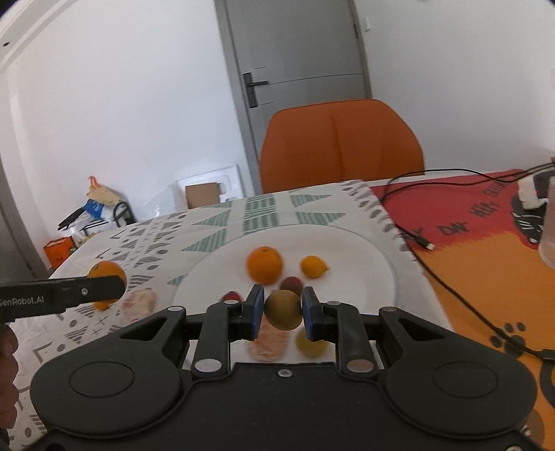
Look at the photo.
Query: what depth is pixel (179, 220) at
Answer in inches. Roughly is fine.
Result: Depth: 20 inches.
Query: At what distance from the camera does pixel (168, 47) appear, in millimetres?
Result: Its depth is about 1275 millimetres.
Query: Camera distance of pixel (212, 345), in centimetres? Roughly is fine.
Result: The depth is 7 centimetres.
